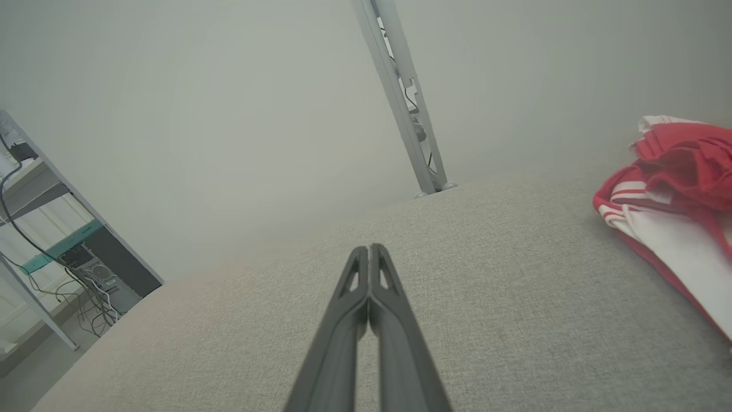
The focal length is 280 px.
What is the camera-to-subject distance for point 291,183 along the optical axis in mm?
768

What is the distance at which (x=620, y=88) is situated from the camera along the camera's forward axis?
55.9 centimetres

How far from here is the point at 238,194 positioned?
79.8 cm

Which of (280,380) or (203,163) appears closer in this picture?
(280,380)

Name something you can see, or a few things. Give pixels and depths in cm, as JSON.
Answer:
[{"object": "garment", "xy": [675, 189], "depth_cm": 19.6}]

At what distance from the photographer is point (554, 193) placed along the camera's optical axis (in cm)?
30.0

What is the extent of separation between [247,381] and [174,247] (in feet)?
2.701

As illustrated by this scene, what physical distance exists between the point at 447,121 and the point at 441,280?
0.502 meters

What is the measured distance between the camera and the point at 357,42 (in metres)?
0.602

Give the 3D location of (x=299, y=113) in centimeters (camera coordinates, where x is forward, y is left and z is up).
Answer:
(68.1, 16.3, 28.0)

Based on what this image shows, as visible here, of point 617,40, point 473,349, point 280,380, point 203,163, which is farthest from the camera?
point 203,163

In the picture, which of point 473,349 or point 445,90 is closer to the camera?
point 473,349

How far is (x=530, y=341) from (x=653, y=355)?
0.206 feet

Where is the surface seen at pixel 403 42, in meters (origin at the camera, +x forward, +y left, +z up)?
(0.592, -0.078, 0.397)

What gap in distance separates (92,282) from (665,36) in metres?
2.145

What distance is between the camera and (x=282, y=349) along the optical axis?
0.287 metres

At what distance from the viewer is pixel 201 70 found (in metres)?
0.648

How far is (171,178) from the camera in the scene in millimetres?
785
